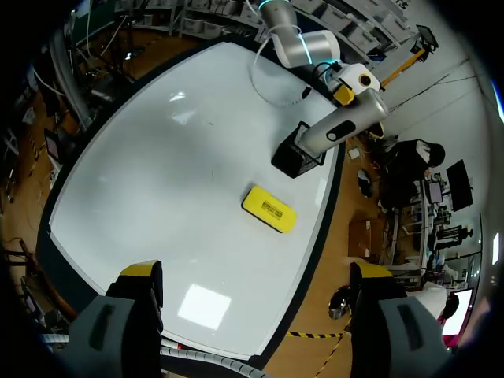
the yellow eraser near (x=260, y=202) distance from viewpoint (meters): 0.317
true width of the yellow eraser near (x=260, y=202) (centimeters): 5.2
